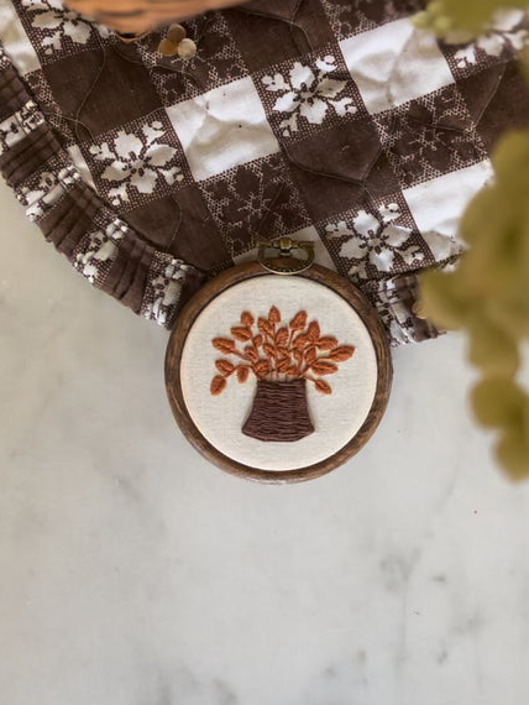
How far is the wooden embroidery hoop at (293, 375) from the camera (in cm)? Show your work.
Edges: (277, 238), (279, 483)
Real span ≈ 13.5 cm
Span in the image = √((279 - 277)² + (483 - 238)²) = 245 px
Focal length ≈ 830 px
Distance = focal length · real span / span in the image = 830 · 13.5 / 245 = 45.7 cm
